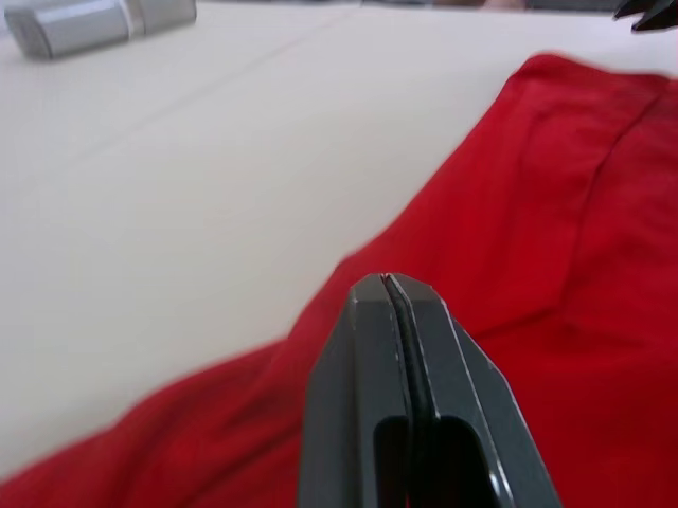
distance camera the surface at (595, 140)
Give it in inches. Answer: 9.2
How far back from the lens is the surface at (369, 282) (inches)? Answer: 3.3
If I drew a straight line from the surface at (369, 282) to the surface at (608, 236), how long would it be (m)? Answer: 0.134
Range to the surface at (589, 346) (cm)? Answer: 12.3
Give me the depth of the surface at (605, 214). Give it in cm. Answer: 17.9
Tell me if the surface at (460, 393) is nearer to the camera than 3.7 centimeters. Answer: no
